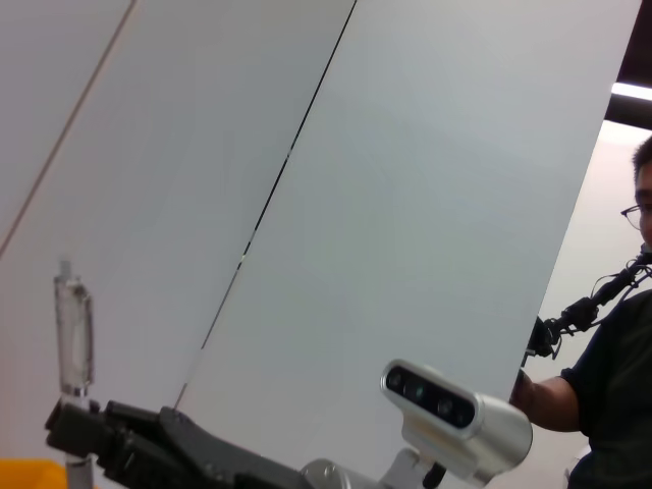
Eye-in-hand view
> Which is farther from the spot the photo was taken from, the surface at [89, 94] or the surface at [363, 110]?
It's the surface at [363, 110].
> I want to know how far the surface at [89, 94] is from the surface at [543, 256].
About 22.9 inches apart.
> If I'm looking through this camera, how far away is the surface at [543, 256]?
I'd estimate 32.0 inches.
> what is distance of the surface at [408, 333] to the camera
Maybe 31.9 inches.
